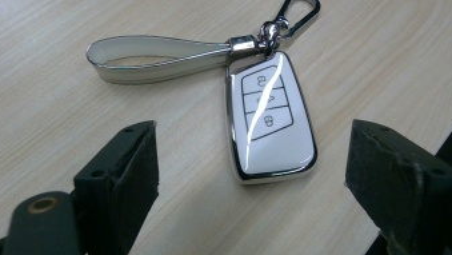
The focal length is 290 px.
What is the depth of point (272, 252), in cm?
12.7
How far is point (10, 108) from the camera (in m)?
0.15
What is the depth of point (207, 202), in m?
0.13
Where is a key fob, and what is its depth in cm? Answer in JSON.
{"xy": [271, 134], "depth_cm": 13.2}
